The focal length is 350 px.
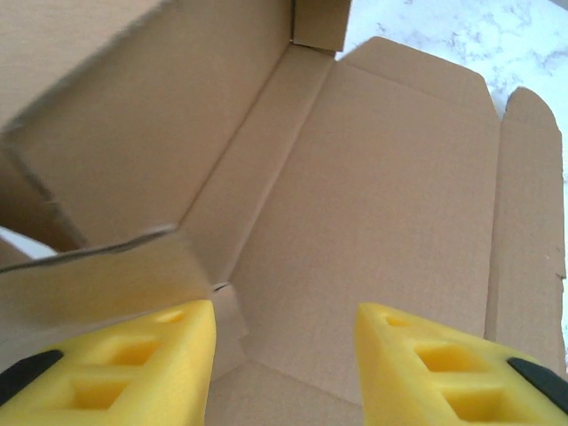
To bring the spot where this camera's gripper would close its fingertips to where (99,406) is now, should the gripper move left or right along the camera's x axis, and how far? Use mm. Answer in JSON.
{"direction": "left", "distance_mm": 33}

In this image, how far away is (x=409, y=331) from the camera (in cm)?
7.4

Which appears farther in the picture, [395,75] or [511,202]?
[395,75]

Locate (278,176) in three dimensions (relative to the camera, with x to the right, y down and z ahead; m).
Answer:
(-0.003, -0.026, 0.259)

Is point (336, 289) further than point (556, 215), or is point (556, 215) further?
point (556, 215)

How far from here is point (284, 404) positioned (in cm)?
18.7

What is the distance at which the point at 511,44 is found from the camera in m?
0.403

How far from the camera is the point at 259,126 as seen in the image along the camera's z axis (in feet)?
0.907

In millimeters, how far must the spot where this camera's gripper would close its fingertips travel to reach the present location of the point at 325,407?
125

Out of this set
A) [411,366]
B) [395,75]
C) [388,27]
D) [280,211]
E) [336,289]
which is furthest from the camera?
[388,27]

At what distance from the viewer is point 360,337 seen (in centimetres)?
8.8

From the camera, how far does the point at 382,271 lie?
0.235 meters

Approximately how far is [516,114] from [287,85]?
23.3 cm

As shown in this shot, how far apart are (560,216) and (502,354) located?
0.291m

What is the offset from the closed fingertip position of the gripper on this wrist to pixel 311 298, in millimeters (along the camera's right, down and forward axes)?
(17, 25, 122)

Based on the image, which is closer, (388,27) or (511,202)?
(511,202)

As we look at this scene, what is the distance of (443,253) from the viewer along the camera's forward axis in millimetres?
249

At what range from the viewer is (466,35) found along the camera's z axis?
15.66 inches

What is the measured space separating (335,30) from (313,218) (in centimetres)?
17.4

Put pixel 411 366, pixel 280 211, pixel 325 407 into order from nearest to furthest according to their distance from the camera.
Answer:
pixel 411 366 → pixel 325 407 → pixel 280 211

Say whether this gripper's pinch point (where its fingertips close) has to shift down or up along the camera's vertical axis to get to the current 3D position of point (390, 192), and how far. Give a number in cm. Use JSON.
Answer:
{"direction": "up", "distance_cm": 4.5}

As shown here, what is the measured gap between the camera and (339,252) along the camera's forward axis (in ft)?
0.775

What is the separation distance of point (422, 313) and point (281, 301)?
92 millimetres

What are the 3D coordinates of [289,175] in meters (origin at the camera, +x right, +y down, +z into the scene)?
(0.005, -0.027, 0.261)

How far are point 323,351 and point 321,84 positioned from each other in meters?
0.225

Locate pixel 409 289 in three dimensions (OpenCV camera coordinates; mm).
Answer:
(85, 52, 231)

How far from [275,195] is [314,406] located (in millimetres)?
135
